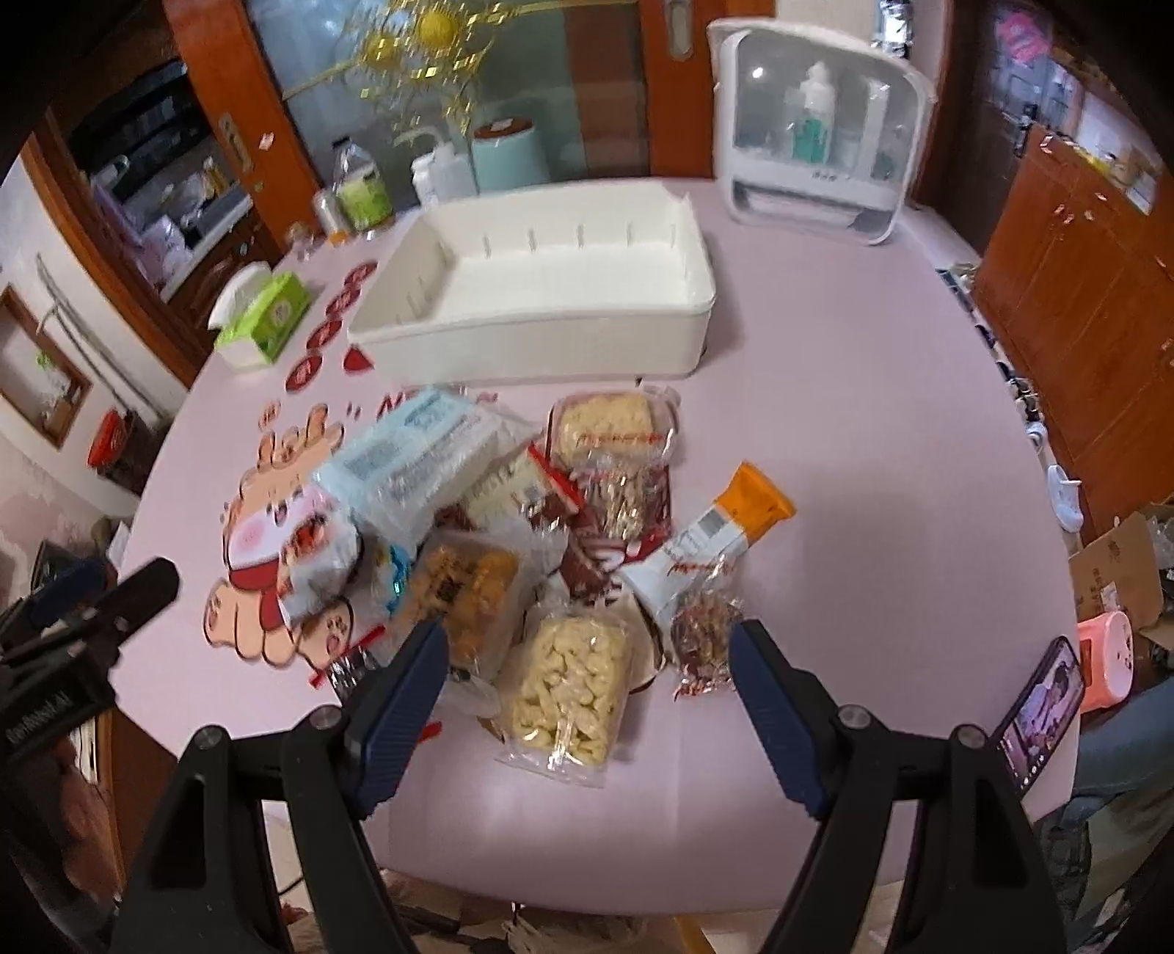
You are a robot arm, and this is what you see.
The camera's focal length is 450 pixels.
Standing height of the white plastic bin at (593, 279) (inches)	3.4
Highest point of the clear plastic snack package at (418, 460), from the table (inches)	2.2
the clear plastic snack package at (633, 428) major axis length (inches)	4.1
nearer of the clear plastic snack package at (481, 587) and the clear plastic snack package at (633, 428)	clear plastic snack package at (481, 587)
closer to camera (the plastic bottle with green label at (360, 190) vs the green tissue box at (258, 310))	green tissue box
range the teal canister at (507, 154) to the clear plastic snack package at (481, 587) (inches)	22.9
